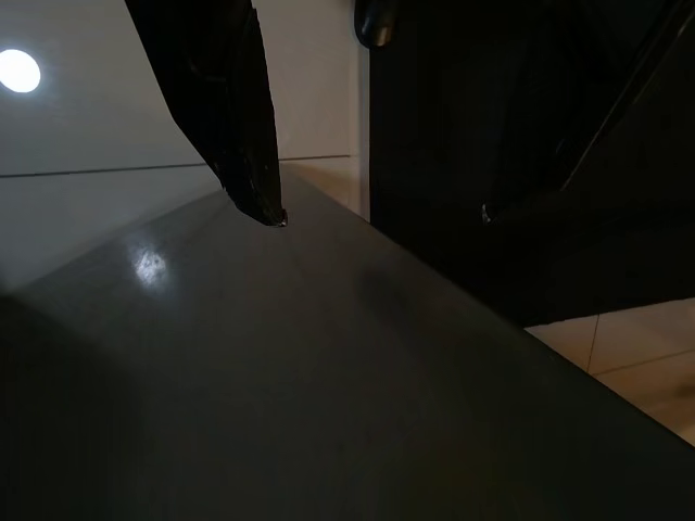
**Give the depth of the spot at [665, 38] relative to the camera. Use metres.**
Somewhere near 0.062 metres.

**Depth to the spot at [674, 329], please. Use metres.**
The depth is 1.006 metres.

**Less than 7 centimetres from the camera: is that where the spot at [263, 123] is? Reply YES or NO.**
NO

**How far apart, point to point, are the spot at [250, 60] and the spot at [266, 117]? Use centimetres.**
Around 1.4 centimetres, point to point.

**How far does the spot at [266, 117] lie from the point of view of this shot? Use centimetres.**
Roughly 9.1 centimetres from the viewpoint.

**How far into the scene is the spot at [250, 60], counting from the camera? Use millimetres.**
Roughly 78 millimetres.

